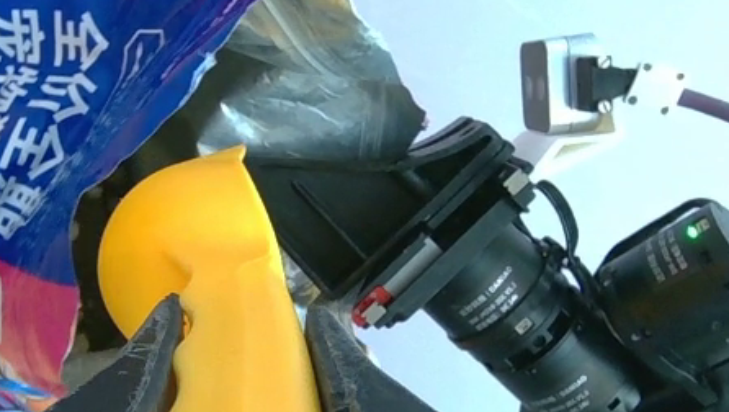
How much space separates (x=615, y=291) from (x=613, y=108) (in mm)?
78

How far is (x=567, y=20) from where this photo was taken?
2.321 ft

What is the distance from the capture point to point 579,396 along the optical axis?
32.6cm

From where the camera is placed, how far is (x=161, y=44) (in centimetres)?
19.6

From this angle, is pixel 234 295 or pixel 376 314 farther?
pixel 376 314

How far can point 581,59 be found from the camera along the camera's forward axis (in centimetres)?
31.5

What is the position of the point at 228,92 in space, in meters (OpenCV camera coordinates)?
(-0.056, -0.046, 0.285)

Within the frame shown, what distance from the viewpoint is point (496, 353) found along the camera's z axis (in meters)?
0.326

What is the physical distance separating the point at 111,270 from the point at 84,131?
5.8cm

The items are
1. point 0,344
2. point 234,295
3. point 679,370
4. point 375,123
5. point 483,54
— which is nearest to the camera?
point 234,295

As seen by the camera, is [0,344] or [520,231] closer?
[0,344]

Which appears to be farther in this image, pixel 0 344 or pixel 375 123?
pixel 375 123

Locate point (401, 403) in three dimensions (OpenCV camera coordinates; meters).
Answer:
(0.005, 0.026, 0.094)

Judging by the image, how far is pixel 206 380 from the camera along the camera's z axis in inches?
4.12

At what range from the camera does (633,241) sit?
0.336 m

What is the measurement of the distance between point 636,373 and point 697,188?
449 mm

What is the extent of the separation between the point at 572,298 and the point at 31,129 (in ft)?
0.782

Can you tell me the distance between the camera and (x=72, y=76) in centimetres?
20.6

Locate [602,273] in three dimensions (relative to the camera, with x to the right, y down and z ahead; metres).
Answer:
(0.103, 0.030, 0.331)

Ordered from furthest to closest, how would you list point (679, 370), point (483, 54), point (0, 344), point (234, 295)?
point (483, 54) → point (679, 370) → point (0, 344) → point (234, 295)

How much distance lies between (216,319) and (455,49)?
63.9cm

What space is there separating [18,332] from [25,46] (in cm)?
8.7

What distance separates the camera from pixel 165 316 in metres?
0.125
